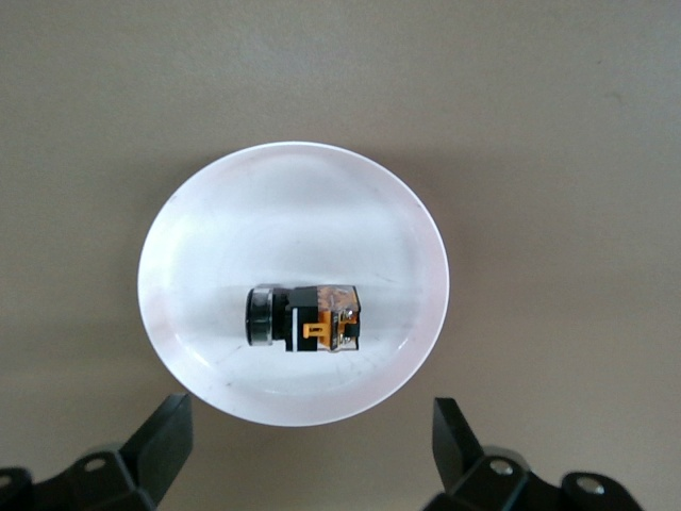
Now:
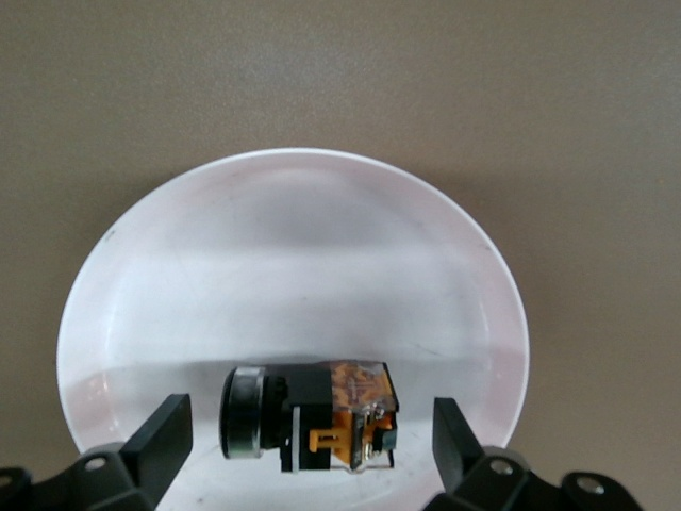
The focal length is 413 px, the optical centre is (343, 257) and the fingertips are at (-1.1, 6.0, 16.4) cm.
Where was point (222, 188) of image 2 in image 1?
[242, 167]
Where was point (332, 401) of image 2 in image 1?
[317, 306]
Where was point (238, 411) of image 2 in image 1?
[257, 315]
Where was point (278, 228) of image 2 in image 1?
[280, 194]
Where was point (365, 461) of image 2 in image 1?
[340, 345]
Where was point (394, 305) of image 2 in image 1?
[360, 246]
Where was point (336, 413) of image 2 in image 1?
[320, 313]
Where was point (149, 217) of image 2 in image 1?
[196, 188]
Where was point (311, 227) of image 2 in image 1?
[302, 193]
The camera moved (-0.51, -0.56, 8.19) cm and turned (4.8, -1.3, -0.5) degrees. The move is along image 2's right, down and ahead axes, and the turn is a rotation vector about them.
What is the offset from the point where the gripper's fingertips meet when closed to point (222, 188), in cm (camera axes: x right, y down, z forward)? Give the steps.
In image 1: (242, 167)
Lens distortion: small
Without the rotation = (242, 167) rotated by (-4.8, 1.3, 0.5) degrees = (254, 202)
Disparity in x = 254 − 222 = 32 px
Pixels from centre = 254 − 343 = -89 px
Depth = (focal length × move right − pixels from centre × move ahead) / disparity = (413 × (-0.51) − (-89) × 8.19) / 32 = (-210.63 − (-728.91)) / 32 = 518.28 / 32 = 16.2 cm
Right of the camera = (x − centre x) × depth / focal length = (222 − 343) × 16.2 / 413 = -4.7 cm
Down from the camera = (y − centre y) × depth / focal length = (188 − 257) × 16.2 / 413 = -2.7 cm
From the fingertips = (right, down, depth) − fingertips = (-4.7, -2.7, 16.2) − (-1.1, 6.0, 16.4) = (-3.6, -8.7, -0.2) cm
Between the fingers? no
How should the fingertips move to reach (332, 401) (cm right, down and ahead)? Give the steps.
In image 1: (317, 306)
Lens distortion: small
Without the rotation = (317, 306) rotated by (-4.8, 1.3, 0.5) degrees = (326, 341)
Disparity in y = 341 − 401 = -60 px
Pixels from centre = 341 − 257 = 84 px
Depth = (focal length × move down − pixels from centre × move ahead) / disparity = (413 × (-0.56) − 84 × 8.19) / (-60) = (-231.28 − 687.96) / (-60) = -919.24 / (-60) = 15.3 cm
Right of the camera = (x − centre x) × depth / focal length = (332 − 343) × 15.3 / 413 = -0.4 cm
Down from the camera = (y − centre y) × depth / focal length = (401 − 257) × 15.3 / 413 = 5.3 cm
From the fingertips = (right, down, depth) − fingertips = (-0.4, 5.3, 15.3) − (-1.1, 6.0, 16.4) = (0.7, -0.7, -1.1) cm
Between the fingers? yes
